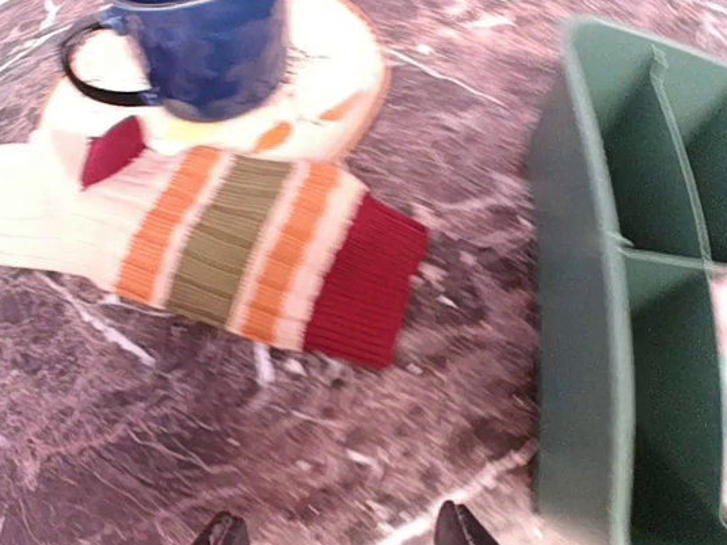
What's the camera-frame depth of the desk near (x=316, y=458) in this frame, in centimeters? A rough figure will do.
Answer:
19
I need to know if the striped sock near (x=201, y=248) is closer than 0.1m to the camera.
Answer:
no
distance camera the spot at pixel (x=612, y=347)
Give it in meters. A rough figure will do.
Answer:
0.13
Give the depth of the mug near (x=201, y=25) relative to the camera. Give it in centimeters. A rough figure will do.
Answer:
17
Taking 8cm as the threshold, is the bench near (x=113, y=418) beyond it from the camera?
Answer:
yes
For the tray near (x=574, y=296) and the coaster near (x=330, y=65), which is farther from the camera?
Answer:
coaster
